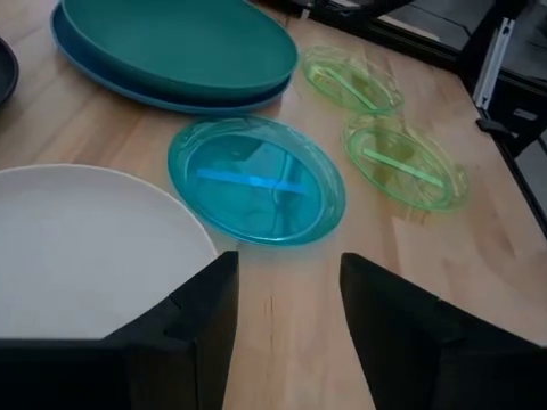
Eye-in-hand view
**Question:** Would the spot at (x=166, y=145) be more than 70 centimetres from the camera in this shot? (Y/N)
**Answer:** N.

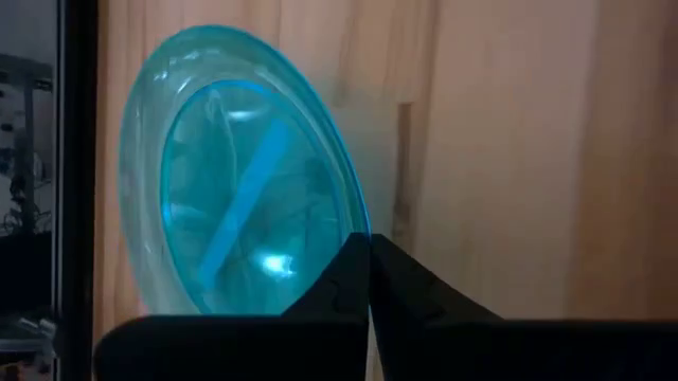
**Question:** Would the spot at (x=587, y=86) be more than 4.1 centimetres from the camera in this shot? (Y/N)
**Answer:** Y.

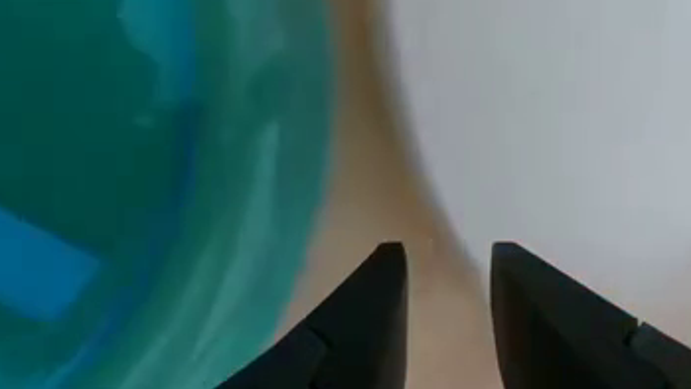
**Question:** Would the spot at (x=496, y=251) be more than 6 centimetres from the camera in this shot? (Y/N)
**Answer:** Y.

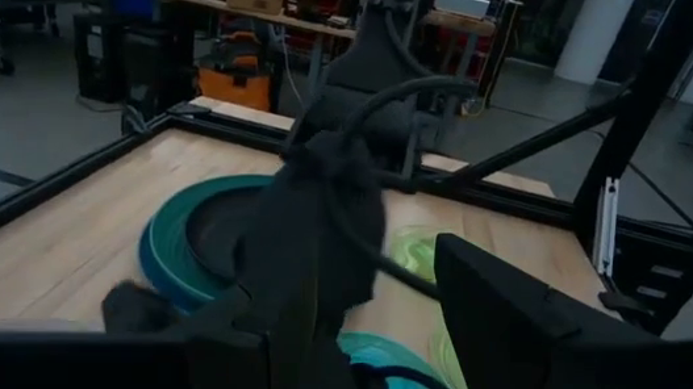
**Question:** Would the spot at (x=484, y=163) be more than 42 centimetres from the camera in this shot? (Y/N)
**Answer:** Y.

